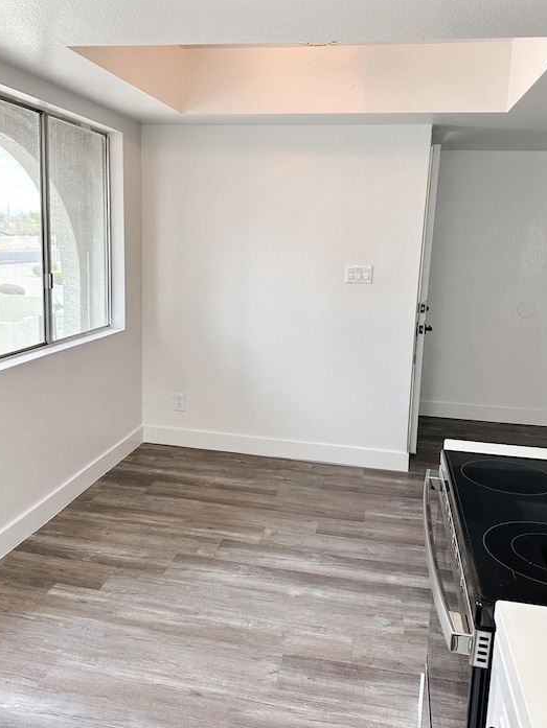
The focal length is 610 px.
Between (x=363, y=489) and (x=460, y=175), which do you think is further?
(x=460, y=175)

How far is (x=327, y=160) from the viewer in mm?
3814

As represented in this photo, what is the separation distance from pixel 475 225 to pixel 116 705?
4.29 m

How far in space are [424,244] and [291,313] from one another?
37.9 inches

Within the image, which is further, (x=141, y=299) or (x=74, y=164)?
(x=141, y=299)

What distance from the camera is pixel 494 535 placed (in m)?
1.42

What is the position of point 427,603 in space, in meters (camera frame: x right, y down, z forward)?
(0.66, 1.02, 2.70)

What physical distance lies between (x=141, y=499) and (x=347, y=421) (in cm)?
145

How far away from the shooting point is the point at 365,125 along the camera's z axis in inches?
147

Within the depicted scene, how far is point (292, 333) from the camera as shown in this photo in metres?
4.09

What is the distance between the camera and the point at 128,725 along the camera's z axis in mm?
1967

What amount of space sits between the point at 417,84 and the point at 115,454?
114 inches

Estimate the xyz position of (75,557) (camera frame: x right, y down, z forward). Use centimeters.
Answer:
(-93, 91, 290)

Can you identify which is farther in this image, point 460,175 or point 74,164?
point 460,175

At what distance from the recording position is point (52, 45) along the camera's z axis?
7.66 ft

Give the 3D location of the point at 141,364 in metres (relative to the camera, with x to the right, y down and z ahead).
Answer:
(-0.94, 0.00, 4.34)

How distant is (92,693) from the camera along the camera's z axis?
82.3 inches

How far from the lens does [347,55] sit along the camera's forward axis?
11.2ft

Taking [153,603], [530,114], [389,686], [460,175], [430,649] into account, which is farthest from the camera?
[460,175]

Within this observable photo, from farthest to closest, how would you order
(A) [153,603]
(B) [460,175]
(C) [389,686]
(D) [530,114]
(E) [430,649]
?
(B) [460,175], (D) [530,114], (A) [153,603], (C) [389,686], (E) [430,649]

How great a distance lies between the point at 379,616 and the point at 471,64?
2802 millimetres

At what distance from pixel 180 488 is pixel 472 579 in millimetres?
2678

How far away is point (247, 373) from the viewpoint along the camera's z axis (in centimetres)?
421
